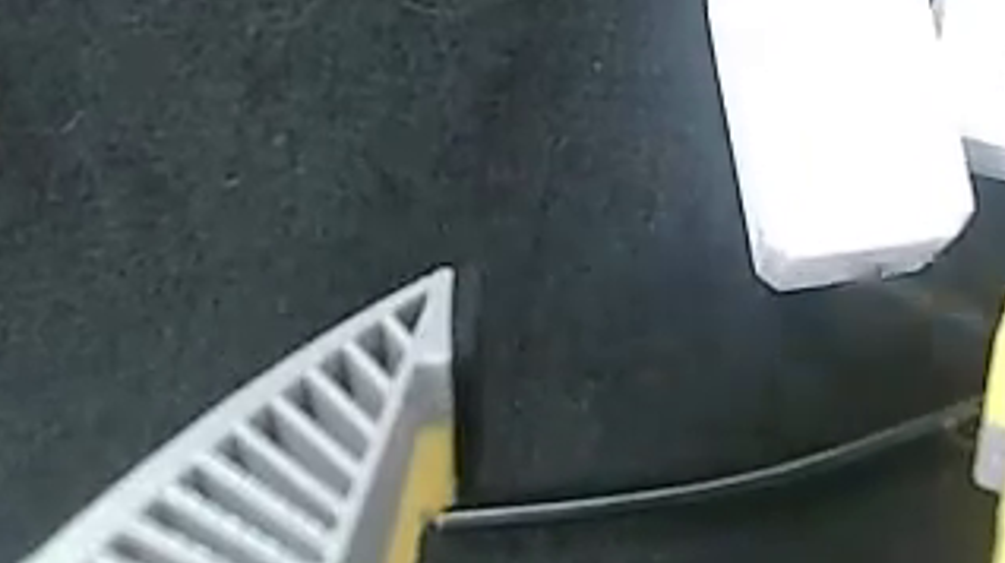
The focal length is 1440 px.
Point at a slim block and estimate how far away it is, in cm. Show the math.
Location: (832, 80)
Endpoints: (712, 54), (929, 12)
Span in pixels = √((929 − 712)² + (54 − 12)²) = 221 px
Actual span ≈ 2.3 cm
Depth = focal length × actual span / span in pixels = 1440 × 2.3 / 221 = 15.0 cm
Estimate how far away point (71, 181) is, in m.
0.174
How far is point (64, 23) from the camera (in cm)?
17.9
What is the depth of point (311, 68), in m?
0.175
